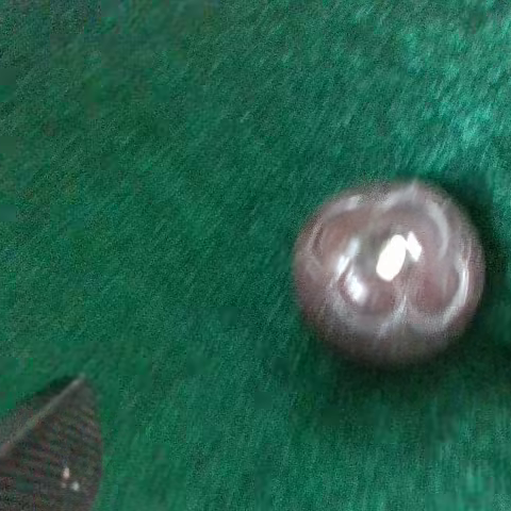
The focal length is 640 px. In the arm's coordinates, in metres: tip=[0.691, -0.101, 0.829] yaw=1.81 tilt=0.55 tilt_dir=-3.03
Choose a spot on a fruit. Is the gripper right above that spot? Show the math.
Fruit: at (389, 269)
Where the gripper would land: (313, 387)
Error right in the picture ~ 0.018 m
Error up in the picture ~ 0.035 m
Picture right, in the arm's axes = (cos(yaw), sin(yaw)) = (cos(1.81), sin(1.81)) = (-0.237, 0.972)
Picture up, in the arm's axes = (-sin(yaw), cos(yaw)) = (-0.972, -0.237)
Move = error right * picture right + error up * picture up = 0.018 * (-0.237, 0.972) + 0.035 * (-0.972, -0.237) = (-0.038, 0.009) m
Goal = tip + move = (0.691, -0.101) + (-0.038, 0.009) = (0.653, -0.092) m
Distance to move = sqrt((-0.038)**2 + 0.009**2) = 0.039 m
Lined up (within 0.02 m)? 0.039 >= 0.02, so no
